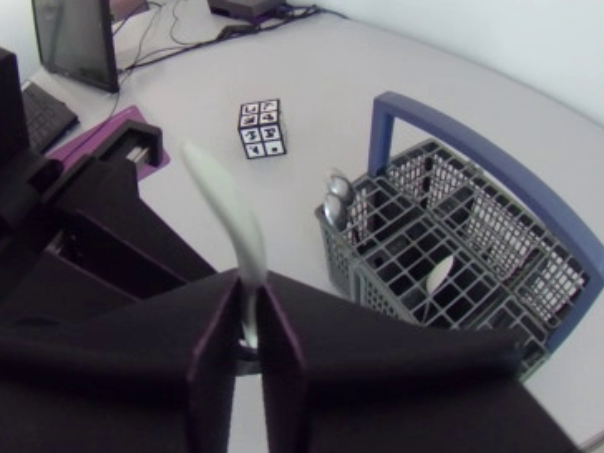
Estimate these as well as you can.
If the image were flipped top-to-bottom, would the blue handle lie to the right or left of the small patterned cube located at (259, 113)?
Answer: right
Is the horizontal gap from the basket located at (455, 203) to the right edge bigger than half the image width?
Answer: no
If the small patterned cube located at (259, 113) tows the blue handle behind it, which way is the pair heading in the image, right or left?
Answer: left
